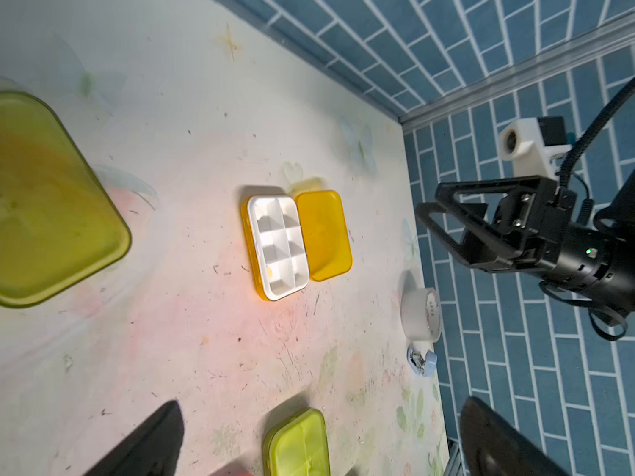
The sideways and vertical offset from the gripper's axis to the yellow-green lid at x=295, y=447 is 2.4cm left and 19.0cm down.
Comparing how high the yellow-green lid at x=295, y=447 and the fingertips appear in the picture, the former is lower.
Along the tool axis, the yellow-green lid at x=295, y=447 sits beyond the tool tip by 9.2cm.
